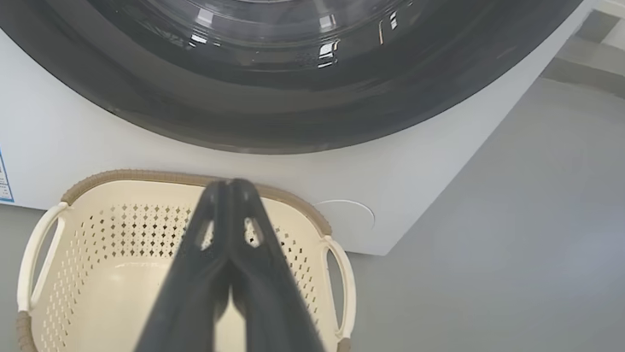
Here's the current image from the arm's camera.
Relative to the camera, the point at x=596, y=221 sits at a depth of 0.881 meters.
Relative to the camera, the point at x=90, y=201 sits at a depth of 0.410 meters.
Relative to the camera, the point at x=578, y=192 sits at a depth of 0.934 meters.
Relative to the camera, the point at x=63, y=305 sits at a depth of 0.408 meters.
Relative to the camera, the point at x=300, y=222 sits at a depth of 0.488 meters.
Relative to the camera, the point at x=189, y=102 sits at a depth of 0.343 meters.
